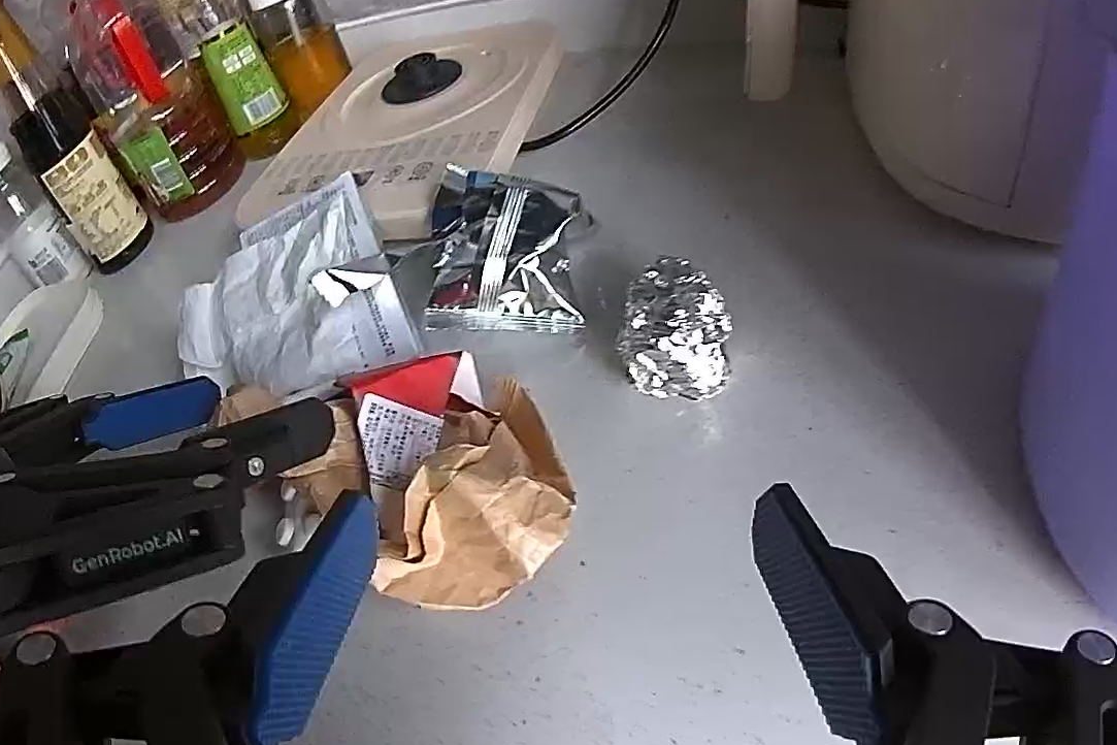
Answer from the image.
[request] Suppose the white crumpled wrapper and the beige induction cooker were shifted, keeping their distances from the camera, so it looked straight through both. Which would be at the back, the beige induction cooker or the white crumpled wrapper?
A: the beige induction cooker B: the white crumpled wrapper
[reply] A
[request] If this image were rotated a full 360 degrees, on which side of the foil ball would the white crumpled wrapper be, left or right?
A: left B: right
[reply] A
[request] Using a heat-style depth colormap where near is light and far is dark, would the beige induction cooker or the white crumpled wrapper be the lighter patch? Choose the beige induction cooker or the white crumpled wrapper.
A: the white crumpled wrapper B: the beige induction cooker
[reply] A
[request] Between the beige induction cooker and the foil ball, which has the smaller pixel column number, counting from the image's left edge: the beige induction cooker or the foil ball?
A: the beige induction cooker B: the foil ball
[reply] A
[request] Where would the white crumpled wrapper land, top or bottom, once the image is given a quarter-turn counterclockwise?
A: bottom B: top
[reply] A
